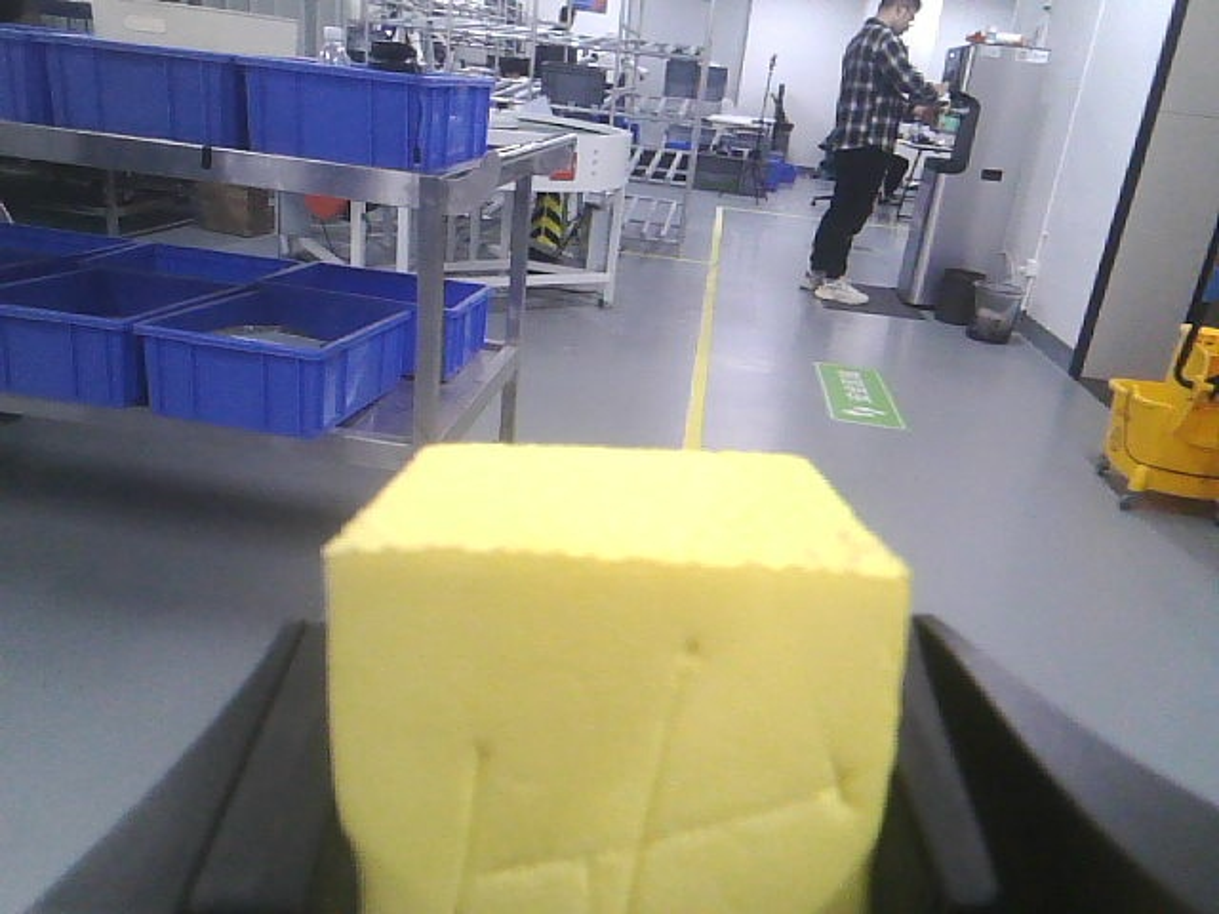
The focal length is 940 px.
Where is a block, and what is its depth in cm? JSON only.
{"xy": [614, 650], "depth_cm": 7.4}
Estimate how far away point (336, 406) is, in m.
1.72
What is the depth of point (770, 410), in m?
3.26
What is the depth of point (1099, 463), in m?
3.06
